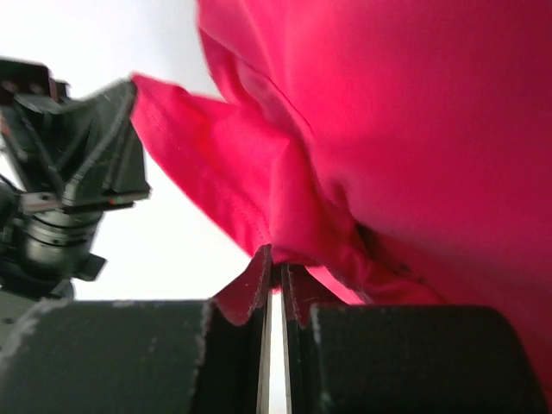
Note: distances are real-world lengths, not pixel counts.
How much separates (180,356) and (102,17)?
1.742ft

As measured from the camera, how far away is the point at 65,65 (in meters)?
0.43

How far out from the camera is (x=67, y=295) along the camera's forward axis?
0.939 feet

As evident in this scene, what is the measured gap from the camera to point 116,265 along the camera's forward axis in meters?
0.55

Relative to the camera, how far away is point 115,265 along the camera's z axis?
1.800 ft

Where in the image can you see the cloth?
[387, 130]

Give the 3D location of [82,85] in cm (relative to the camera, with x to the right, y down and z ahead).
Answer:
(-29.2, -16.4, 44.2)

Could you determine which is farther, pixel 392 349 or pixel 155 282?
pixel 155 282

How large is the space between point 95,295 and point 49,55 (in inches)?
15.29

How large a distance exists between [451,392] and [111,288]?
2.115ft

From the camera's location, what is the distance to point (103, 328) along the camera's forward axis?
32 mm

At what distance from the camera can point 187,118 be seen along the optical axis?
7.85 inches

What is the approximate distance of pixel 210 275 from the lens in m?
0.59

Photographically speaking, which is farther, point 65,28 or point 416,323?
point 65,28

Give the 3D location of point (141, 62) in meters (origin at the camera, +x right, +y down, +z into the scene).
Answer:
(-0.209, -0.197, 0.446)

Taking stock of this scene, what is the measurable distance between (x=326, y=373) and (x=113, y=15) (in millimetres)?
533

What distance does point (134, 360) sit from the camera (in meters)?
0.03

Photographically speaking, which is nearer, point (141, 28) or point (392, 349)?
point (392, 349)
